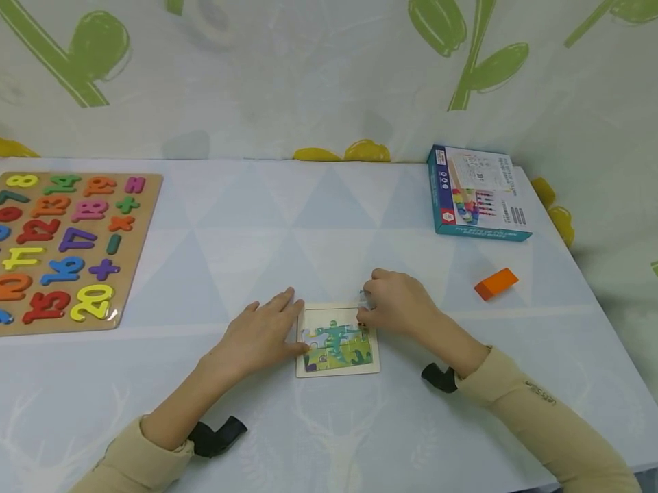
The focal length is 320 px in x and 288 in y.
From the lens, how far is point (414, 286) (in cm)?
38.8

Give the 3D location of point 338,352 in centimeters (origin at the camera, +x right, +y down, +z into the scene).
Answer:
(1.4, 16.0, 43.6)

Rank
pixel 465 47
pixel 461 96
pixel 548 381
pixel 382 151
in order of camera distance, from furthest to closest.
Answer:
pixel 382 151 → pixel 461 96 → pixel 465 47 → pixel 548 381

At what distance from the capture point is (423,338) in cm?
35.3

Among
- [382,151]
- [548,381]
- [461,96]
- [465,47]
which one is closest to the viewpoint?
[548,381]

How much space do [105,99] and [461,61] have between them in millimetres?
546

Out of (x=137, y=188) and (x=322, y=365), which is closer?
(x=322, y=365)

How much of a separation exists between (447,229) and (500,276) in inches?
4.84

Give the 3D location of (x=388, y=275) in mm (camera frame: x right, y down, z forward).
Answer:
(78, 43, 416)

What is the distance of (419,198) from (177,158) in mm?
456

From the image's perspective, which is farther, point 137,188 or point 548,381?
point 137,188

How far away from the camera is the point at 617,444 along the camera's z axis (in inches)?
15.18

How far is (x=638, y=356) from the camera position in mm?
451

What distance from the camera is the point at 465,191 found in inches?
22.42

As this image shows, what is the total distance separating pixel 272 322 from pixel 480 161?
526 mm

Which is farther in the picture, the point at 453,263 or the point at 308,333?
the point at 453,263

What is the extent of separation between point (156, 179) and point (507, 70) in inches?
24.99

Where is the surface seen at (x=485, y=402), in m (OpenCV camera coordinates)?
(0.163, 0.180, 0.318)

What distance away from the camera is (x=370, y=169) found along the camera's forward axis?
63.6cm

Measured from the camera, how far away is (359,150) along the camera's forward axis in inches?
24.95

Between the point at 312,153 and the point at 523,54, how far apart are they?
0.400m

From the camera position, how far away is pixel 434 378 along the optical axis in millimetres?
393

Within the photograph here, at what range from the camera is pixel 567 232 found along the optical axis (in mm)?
558
